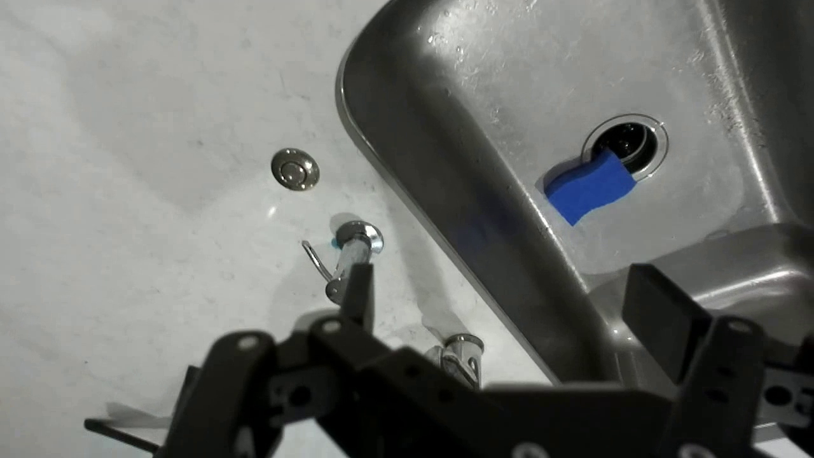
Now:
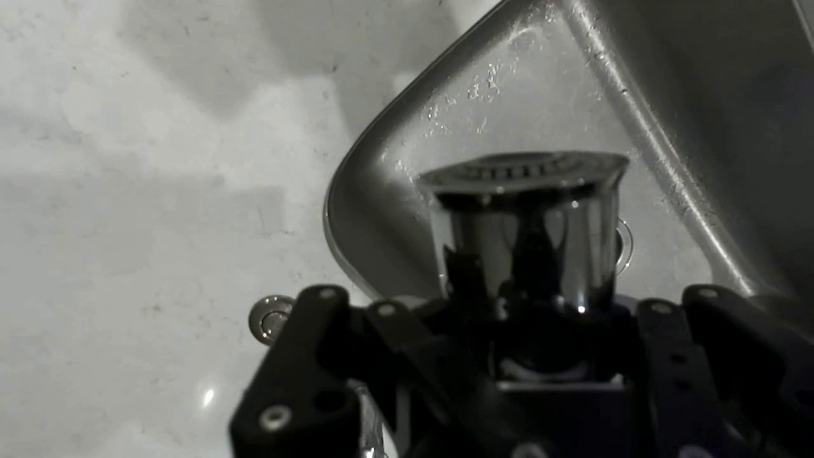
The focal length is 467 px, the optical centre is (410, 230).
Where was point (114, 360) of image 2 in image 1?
[170, 178]
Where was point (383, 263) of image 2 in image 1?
[397, 133]
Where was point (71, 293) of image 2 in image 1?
[136, 120]
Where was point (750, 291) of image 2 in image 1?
[779, 219]
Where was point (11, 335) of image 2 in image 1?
[95, 145]
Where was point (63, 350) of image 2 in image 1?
[133, 163]
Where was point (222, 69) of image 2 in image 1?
out of view
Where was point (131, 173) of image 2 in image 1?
[177, 25]
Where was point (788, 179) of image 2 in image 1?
out of view
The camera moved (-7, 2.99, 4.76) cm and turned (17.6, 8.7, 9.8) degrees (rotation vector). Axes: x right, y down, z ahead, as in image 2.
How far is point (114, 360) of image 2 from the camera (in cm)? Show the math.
Match in image 1: (170, 178)
Lens distortion: small
Without the rotation = (170, 178) rotated by (-17.6, -8.7, -9.8) degrees = (70, 379)
Parallax in x = 70 - 114 = -44 px
Pixels from centre = 70 - 410 = -340 px
Depth = (focal length * move right - pixels from centre * move ahead) / parallax = (467 * (-7) - (-340) * 4.76) / (-44) = (-3269 - (-1618.4)) / (-44) = -1650.6 / (-44) = 37.5 cm
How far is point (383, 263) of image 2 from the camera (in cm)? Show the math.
Match in image 1: (397, 133)
Lens distortion: small
Without the rotation = (397, 133) rotated by (-17.6, -8.7, -9.8) degrees = (322, 287)
Parallax in x = 322 - 383 = -61 px
Pixels from centre = 322 - 410 = -88 px
Depth = (focal length * move right - pixels from centre * move ahead) / parallax = (467 * (-7) - (-88) * 4.76) / (-61) = (-3269 - (-418.88)) / (-61) = -2850.12 / (-61) = 46.7 cm
